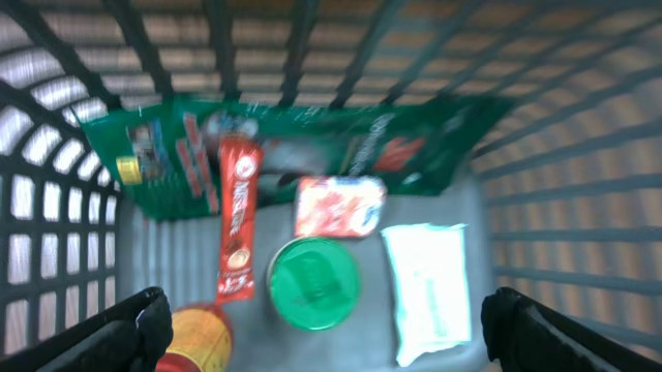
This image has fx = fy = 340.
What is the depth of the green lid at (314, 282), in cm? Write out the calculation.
True size: about 6.3 cm
Endpoints: (314, 238), (314, 329)
Size in pixels = 329 - 238 = 91 px
Depth = focal length * true size / size in pixels = 340 * 6.3 / 91 = 23.5 cm
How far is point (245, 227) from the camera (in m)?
0.269
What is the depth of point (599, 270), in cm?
24.8
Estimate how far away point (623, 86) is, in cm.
21.0
